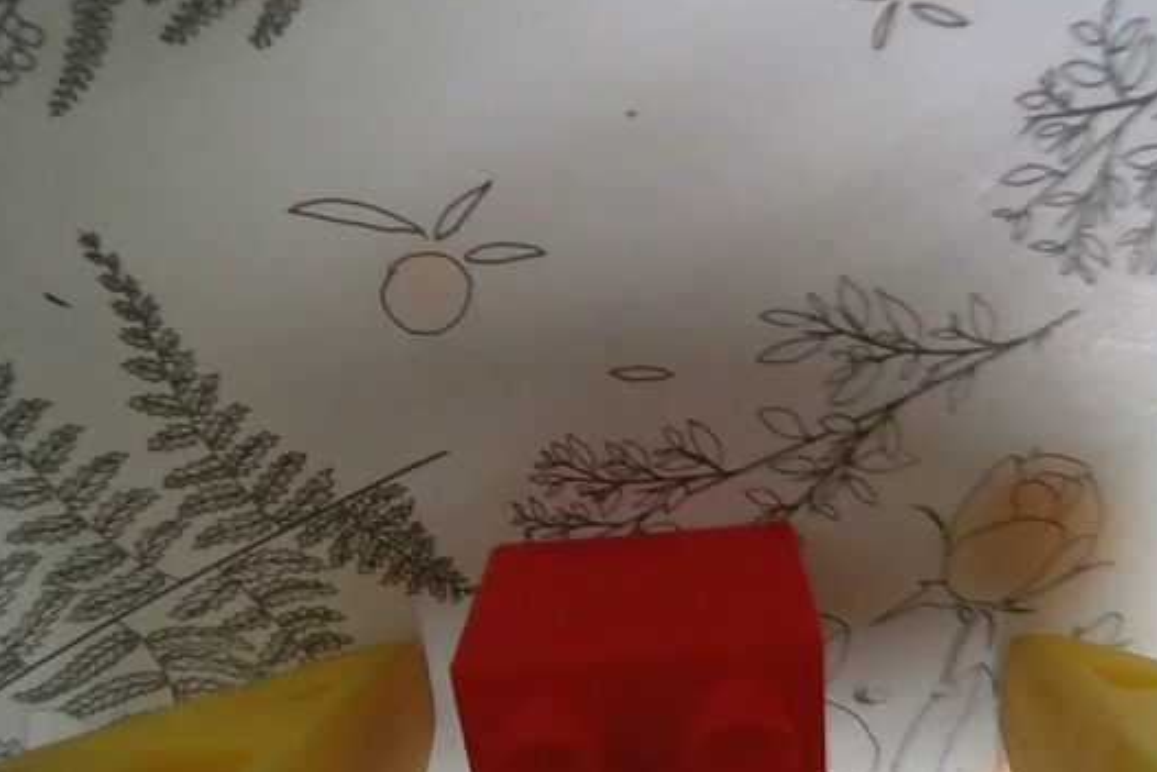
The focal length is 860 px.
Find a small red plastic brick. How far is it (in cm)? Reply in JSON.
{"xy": [638, 718], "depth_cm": 7.2}
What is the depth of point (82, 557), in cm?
8.7
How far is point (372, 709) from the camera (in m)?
0.08
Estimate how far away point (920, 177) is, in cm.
7.8
